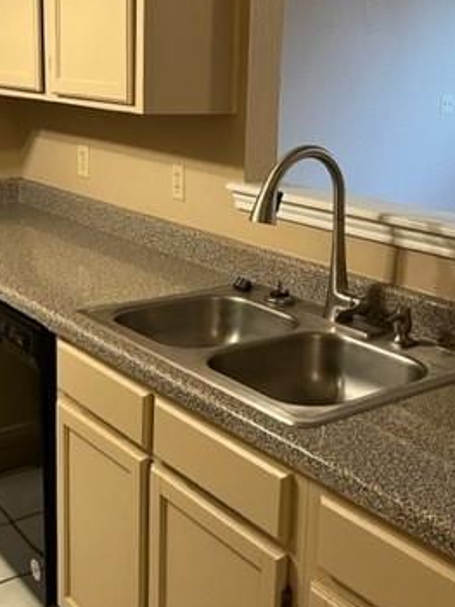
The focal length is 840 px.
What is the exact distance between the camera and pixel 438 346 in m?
1.84

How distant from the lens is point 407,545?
120 cm

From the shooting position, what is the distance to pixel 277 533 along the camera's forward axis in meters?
1.43

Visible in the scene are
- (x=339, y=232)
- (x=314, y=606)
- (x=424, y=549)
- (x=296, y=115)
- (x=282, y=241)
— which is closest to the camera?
(x=424, y=549)

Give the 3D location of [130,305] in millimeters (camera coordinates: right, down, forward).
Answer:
(-239, 3, 2078)

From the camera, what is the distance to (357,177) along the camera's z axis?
4.52 m

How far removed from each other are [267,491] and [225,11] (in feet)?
4.61

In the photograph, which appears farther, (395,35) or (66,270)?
(395,35)

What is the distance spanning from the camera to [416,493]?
1.20 m

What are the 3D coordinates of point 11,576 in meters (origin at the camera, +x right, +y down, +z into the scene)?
(-0.63, 0.80, 2.52)

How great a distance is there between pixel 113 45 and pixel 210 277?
70cm

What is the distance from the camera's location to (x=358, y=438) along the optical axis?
54.1 inches

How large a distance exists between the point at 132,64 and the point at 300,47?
6.85 feet

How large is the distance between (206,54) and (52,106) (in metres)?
1.13

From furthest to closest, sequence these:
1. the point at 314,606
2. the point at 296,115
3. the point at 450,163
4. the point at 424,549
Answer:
the point at 450,163 → the point at 296,115 → the point at 314,606 → the point at 424,549

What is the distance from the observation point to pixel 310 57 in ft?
13.6

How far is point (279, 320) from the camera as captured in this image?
2.07m

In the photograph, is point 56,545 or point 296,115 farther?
point 296,115

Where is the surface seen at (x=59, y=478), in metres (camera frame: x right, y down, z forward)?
(-0.41, 0.43, 2.09)

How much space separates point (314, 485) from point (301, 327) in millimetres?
677

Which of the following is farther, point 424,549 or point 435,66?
point 435,66

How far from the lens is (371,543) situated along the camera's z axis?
1248 mm

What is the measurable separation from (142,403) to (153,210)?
1.15 meters
